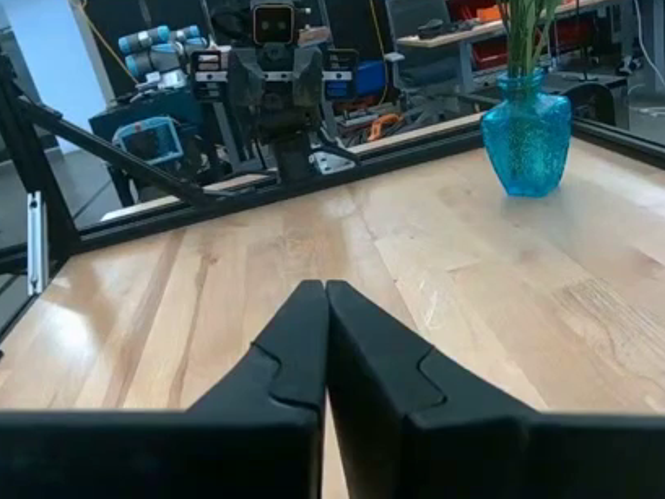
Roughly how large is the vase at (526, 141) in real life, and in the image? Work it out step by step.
True size: about 12.5 cm
Endpoints: (526, 75), (526, 195)
Size in pixels = 195 - 75 = 120 px
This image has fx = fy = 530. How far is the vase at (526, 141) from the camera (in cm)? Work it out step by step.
Depth = focal length * true size / size in pixels = 530 * 12.5 / 120 = 55.2 cm
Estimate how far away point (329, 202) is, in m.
0.711
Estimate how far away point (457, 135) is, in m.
0.768
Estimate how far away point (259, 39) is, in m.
0.587
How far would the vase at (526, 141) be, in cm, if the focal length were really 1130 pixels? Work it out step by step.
Depth = focal length * true size / size in pixels = 1130 * 12.5 / 120 = 117.7 cm
